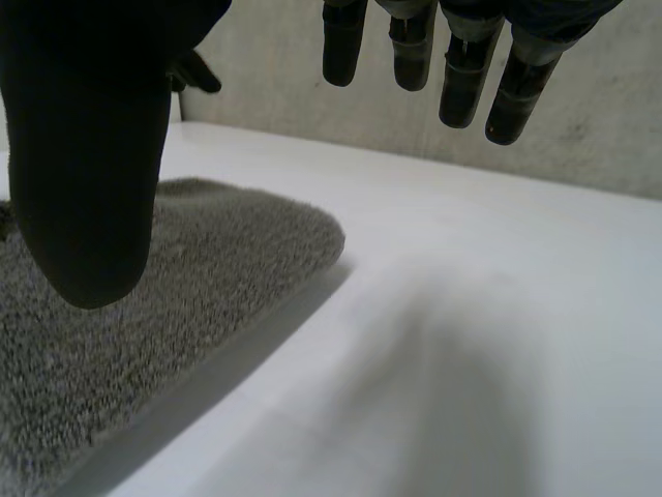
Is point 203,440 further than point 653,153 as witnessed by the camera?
No

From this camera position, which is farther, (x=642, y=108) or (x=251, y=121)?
(x=251, y=121)

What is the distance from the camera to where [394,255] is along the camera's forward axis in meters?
0.350

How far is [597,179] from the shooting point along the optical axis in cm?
55.5

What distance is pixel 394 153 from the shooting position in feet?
2.288

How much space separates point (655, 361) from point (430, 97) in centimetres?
49.5

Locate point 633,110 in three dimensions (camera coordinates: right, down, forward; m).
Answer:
(0.385, -0.170, 0.508)

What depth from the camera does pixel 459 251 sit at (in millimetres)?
365

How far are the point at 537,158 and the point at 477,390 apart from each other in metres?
0.477

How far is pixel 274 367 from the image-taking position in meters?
0.225

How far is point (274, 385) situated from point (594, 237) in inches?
14.37

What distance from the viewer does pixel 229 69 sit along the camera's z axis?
821 mm

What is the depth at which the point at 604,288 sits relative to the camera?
316 millimetres

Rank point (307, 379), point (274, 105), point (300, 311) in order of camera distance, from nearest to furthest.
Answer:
point (307, 379) < point (300, 311) < point (274, 105)

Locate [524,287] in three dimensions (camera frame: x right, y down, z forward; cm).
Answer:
(15.1, 3.2, 31.0)

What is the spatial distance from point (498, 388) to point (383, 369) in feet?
0.201

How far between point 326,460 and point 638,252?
372 millimetres

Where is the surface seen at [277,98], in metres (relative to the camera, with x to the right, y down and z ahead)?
(-0.096, -0.282, 0.784)

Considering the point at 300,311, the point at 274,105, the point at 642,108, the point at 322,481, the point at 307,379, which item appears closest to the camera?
the point at 322,481

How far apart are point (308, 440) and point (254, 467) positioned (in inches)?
1.03

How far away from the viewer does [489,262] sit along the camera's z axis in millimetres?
346

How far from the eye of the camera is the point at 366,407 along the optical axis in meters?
0.203
